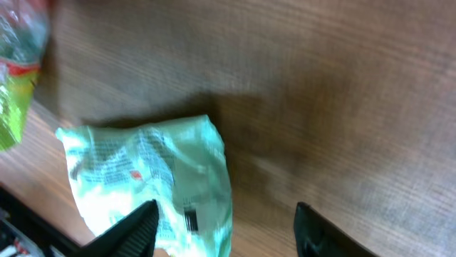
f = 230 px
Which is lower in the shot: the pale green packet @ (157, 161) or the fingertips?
the fingertips
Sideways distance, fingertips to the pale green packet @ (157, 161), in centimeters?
left: 2.9 centimeters
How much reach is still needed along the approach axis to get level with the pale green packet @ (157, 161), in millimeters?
approx. 11 millimeters
